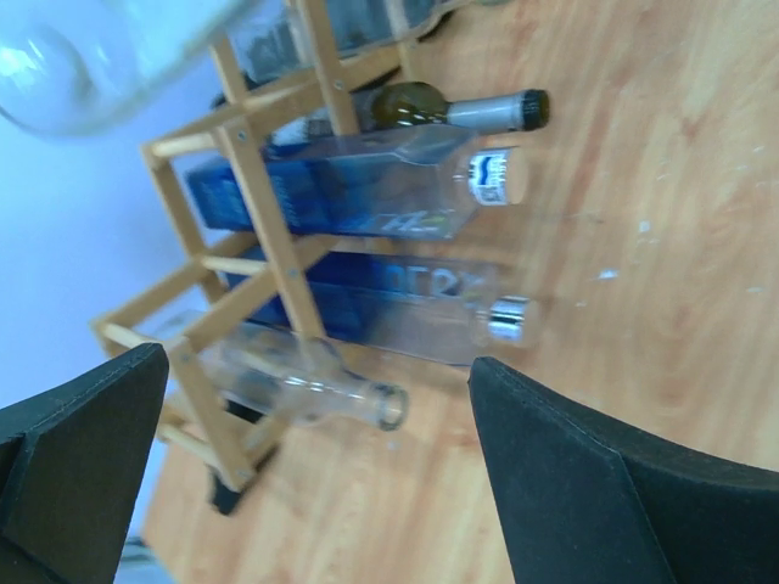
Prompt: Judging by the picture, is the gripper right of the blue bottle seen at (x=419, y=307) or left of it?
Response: left

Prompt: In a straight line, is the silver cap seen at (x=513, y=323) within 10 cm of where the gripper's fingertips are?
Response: nope

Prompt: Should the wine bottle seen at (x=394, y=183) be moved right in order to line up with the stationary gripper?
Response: nope

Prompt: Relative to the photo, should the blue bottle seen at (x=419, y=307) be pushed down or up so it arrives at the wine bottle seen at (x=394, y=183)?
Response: up

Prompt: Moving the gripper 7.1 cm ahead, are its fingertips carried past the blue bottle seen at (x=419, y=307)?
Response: nope

